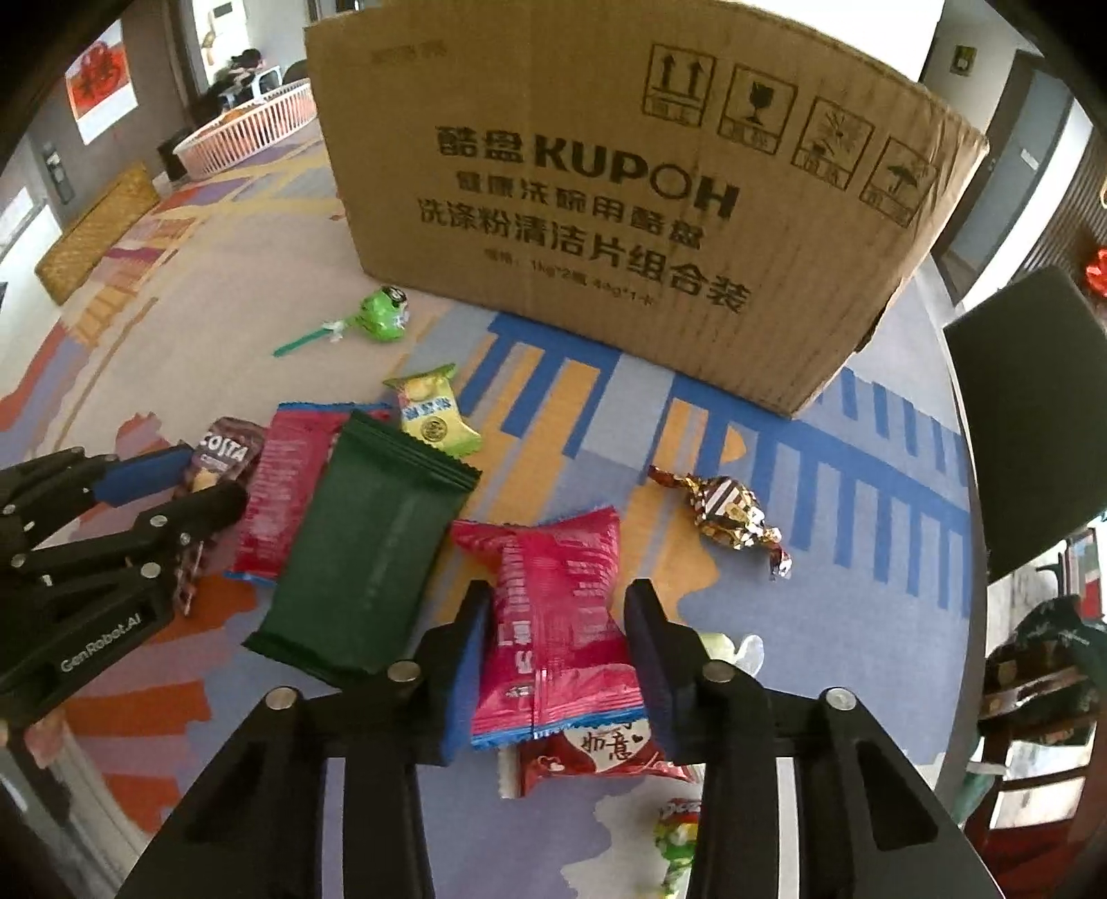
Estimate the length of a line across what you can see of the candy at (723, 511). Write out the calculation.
True size ≈ 2.2 cm
Edges: (709, 537), (741, 483)
Size in pixels = √((741 − 709)² + (537 − 483)²) = 63 px
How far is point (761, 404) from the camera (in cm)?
17.0
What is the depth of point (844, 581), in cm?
14.2
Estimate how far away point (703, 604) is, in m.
0.138
